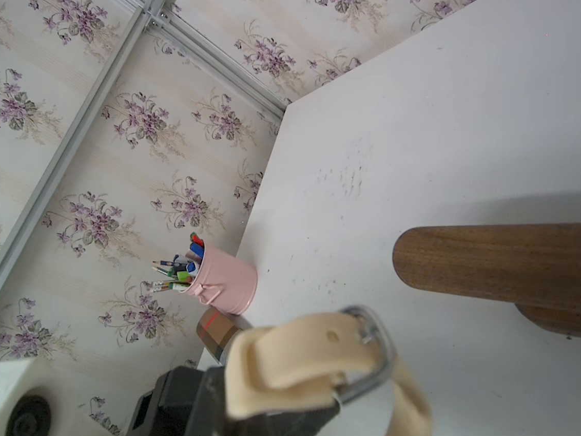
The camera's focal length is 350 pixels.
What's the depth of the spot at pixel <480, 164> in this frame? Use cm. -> about 41.4 centimetres
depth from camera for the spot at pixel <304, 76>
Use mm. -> about 780 millimetres
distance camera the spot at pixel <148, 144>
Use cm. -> about 69.6 centimetres
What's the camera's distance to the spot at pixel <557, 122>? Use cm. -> about 37.6 centimetres
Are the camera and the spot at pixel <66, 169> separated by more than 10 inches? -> yes
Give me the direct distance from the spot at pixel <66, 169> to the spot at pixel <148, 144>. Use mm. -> about 172 millimetres
